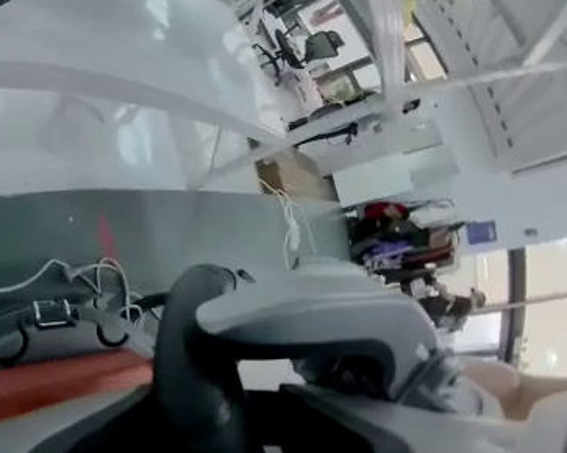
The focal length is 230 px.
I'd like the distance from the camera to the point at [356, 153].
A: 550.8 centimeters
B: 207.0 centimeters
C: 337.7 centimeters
C
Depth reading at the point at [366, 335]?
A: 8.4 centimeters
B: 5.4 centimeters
A
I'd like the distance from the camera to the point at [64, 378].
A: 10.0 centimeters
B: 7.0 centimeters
A
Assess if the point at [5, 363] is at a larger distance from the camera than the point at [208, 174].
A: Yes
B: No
B
